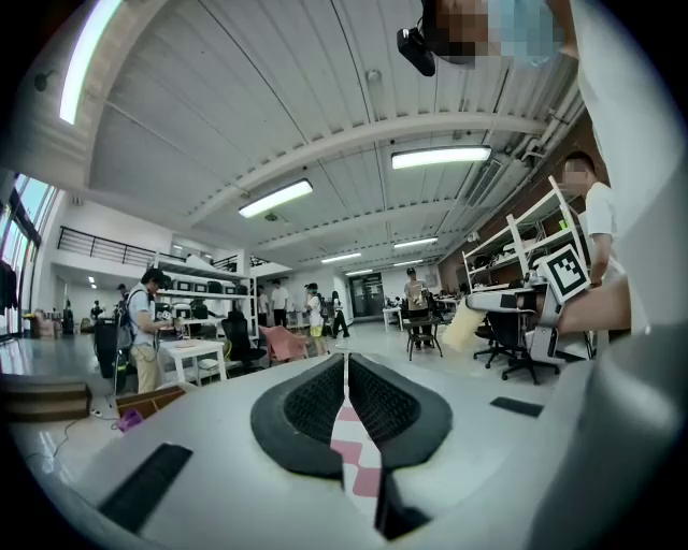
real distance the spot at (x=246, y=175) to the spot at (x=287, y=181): 0.57 m.
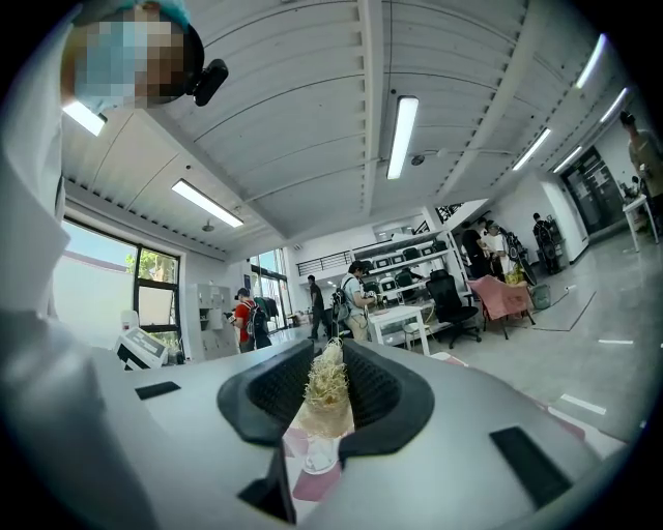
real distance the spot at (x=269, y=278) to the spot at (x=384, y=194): 3.95 m.
